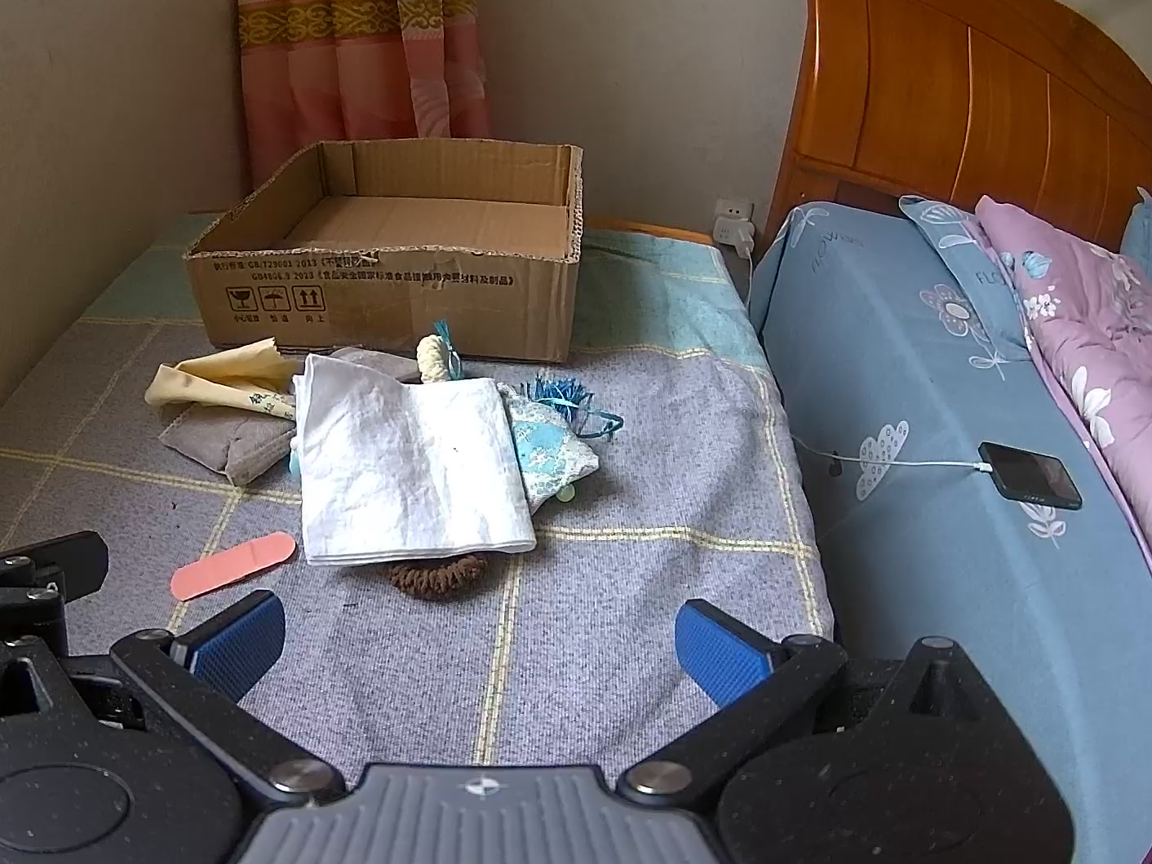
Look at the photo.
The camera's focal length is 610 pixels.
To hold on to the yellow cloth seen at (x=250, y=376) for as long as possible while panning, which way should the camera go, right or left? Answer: left
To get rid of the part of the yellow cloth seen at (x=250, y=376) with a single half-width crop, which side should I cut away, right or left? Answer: left
